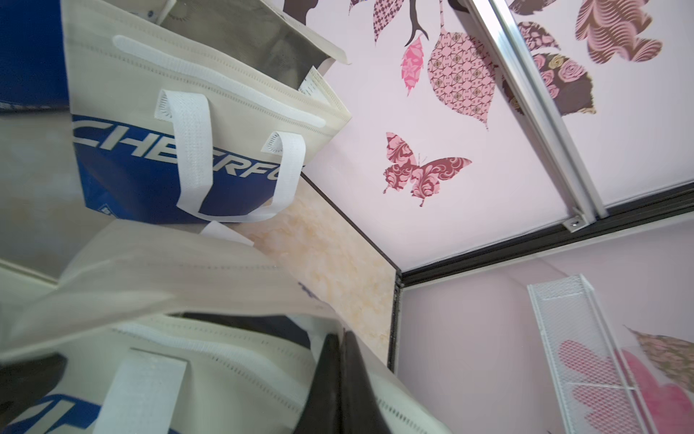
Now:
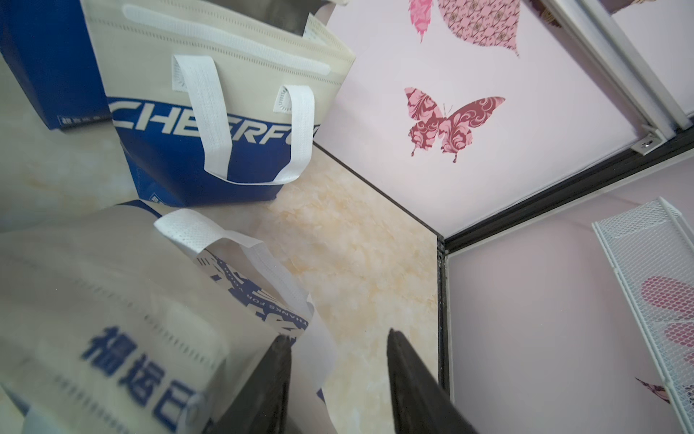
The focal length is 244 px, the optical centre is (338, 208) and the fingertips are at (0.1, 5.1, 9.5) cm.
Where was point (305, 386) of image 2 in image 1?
out of view
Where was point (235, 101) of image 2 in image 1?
[222, 137]
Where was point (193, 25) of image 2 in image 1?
[192, 65]
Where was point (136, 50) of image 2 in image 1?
[119, 77]
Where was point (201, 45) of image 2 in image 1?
[197, 83]
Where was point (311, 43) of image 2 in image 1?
[312, 99]
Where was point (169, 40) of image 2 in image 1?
[161, 74]
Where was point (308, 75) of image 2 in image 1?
[303, 125]
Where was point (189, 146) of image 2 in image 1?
[162, 172]
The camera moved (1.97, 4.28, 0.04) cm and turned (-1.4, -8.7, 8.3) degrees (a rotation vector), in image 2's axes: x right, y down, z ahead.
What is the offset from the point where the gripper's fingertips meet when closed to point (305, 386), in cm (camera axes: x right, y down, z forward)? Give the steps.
Same point in image 1: out of view, so can't triangulate
Estimated depth ≈ 11.5 cm
Right of the camera ≈ -1.6 cm
Down from the camera ≈ 7.8 cm
Offset = (right, down, depth) - fingertips = (-1.6, 7.8, 11.5) - (0.1, 5.1, 9.5) = (-1.7, 2.7, 2.0) cm
If I closed now, would that point be between the fingertips? no
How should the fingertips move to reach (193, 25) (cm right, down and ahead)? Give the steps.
Same point in image 1: (192, 65)
Lens distortion: small
Corrected for the turn = (192, 65) rotated by (1.4, 8.7, -8.3) degrees = (219, 87)
Parallax in y = 87 - 25 = 62 px
Pixels from centre = 87 - 208 = -121 px
Depth = (focal length * move down - pixels from centre * move ahead) / parallax = (244 * 4.28 - (-121) * 0.04) / 62 = (1044.32 - (-4.84)) / 62 = 1049.16 / 62 = 16.9 cm
Right of the camera ≈ -10.1 cm
Down from the camera ≈ -11.9 cm
Offset = (right, down, depth) - fingertips = (-10.1, -11.9, 16.9) - (0.1, 5.1, 9.5) = (-10.2, -17.0, 7.4) cm
If I closed now, would that point be between the fingertips? no
